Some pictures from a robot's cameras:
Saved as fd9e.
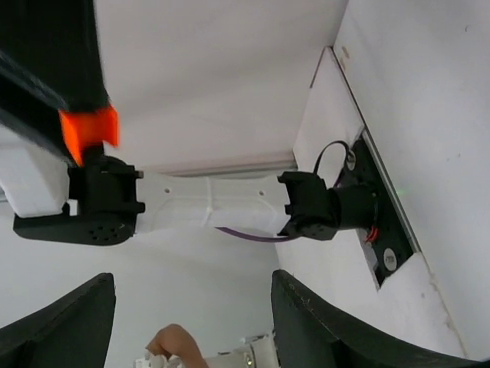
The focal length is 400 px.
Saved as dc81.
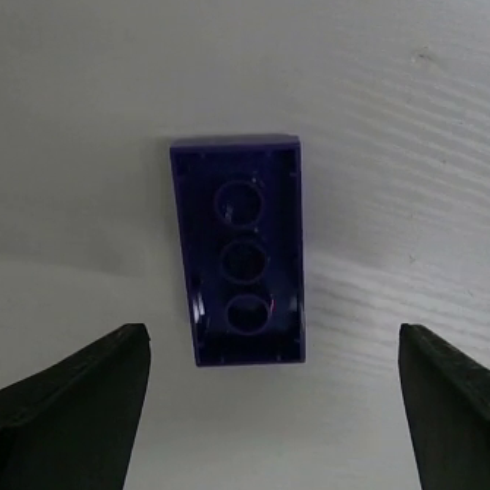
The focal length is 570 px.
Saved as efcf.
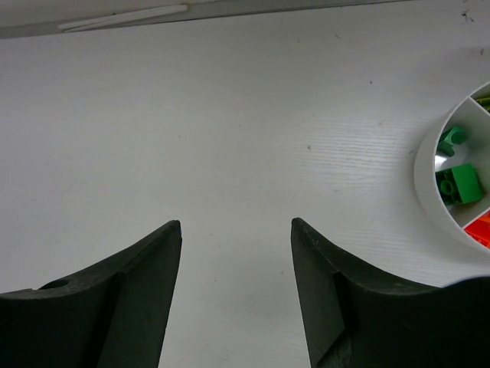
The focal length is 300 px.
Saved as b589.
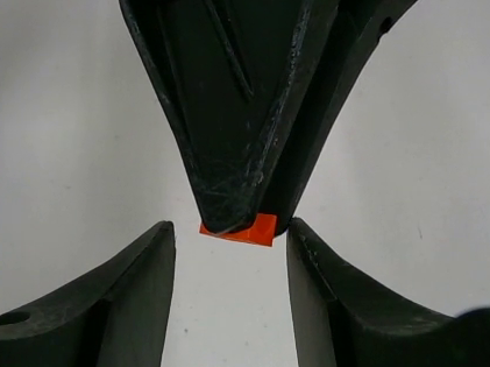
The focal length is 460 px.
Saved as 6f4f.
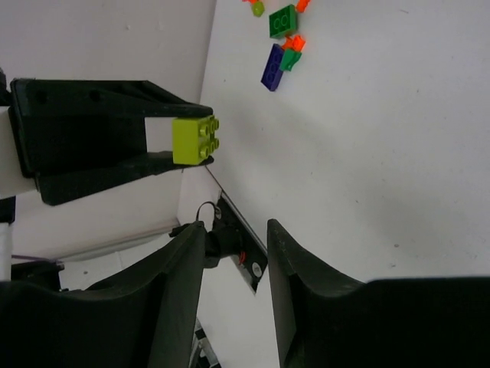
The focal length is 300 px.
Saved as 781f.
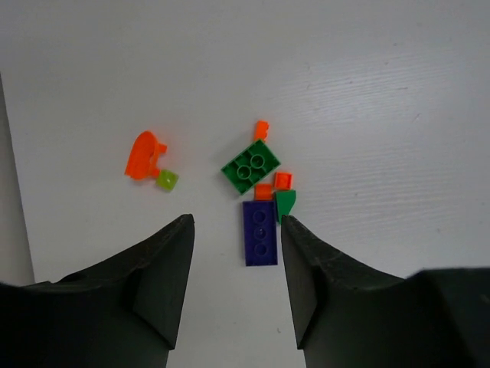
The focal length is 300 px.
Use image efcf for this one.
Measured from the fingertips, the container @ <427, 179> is 196 millimeters away.
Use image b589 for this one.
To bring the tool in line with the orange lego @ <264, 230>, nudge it right.
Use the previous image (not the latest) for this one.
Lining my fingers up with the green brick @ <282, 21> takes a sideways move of 58 millimeters to the right.
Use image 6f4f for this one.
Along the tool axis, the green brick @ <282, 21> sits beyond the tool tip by 364 millimeters.
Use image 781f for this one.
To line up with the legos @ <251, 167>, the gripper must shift right.
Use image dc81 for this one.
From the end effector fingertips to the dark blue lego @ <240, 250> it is 23 millimeters.
